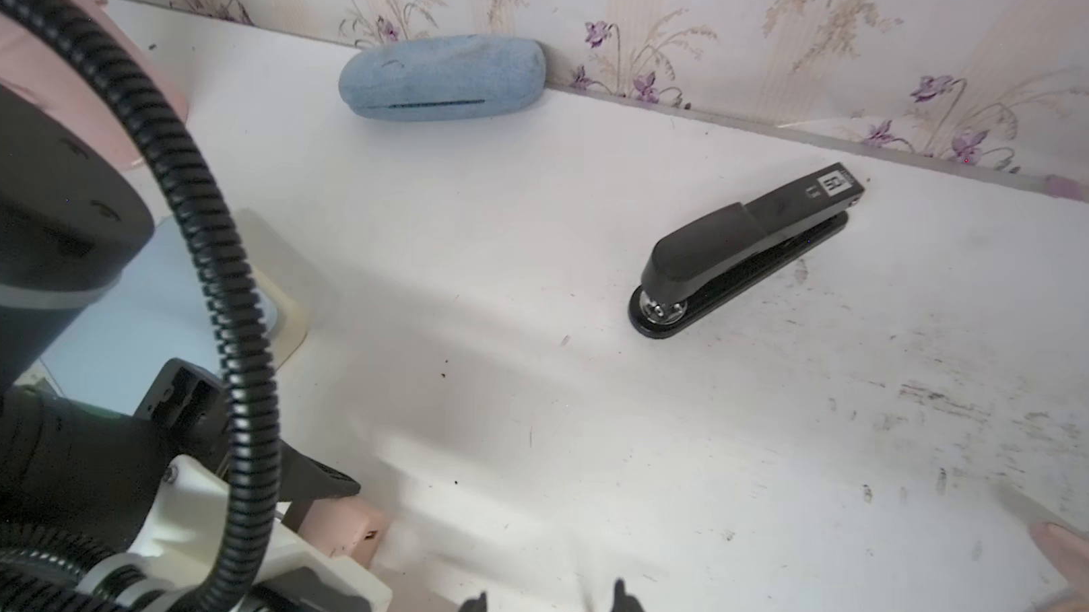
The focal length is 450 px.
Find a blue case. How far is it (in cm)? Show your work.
Location: (448, 75)
Edge pixels: (339, 87), (546, 71)
Apparent size = sqrt((546 - 339)^2 + (87 - 71)^2) = 208 px
Actual size ≈ 15.9 cm
Distance from the camera = focal length * actual size / apparent size = 450 * 15.9 / 208 = 34.4 cm
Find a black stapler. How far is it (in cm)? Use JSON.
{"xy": [741, 250], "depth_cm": 24.0}
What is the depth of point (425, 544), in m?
0.261
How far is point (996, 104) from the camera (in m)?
0.296
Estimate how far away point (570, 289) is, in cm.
30.3
